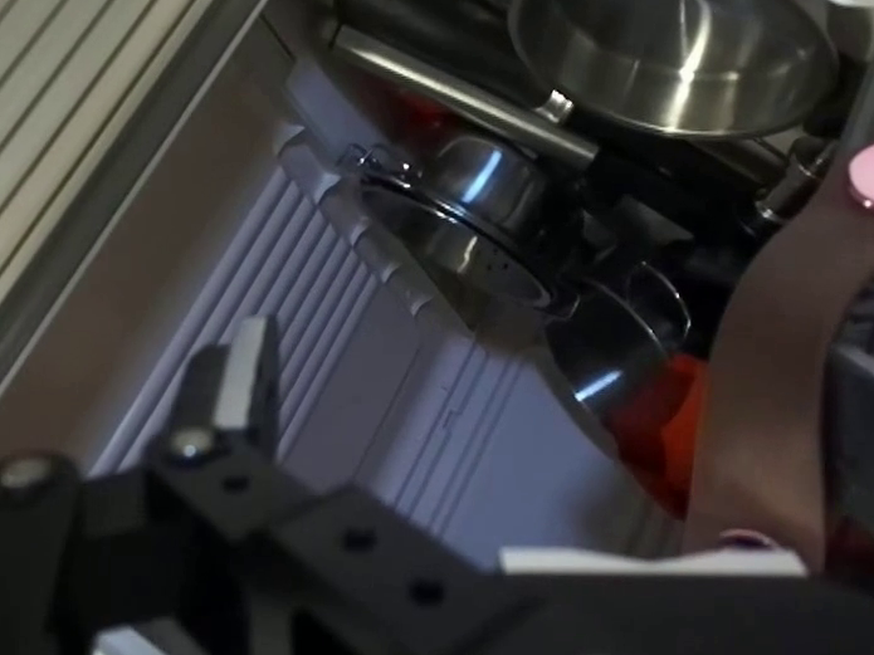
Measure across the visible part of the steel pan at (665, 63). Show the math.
True size ≈ 9.9 cm
Edge pixels: (520, 57), (839, 62)
Apparent size = √((839 - 520)² + (62 - 57)²) = 319 px
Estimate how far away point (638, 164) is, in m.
0.353
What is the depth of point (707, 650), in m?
0.086
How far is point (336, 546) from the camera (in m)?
0.091
